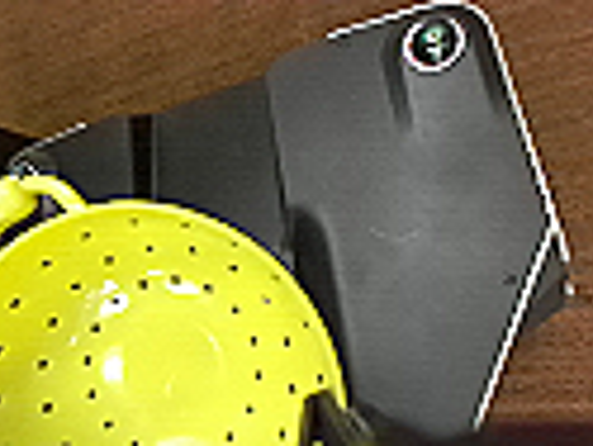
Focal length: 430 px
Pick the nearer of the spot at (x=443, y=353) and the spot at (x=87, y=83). The spot at (x=443, y=353)
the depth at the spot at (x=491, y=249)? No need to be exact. About 38 cm
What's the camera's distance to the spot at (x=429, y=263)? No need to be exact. About 39 cm
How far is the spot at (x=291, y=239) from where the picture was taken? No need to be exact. About 43 cm
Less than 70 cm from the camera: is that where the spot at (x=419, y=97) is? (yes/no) Yes
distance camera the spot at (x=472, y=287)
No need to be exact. About 38 cm
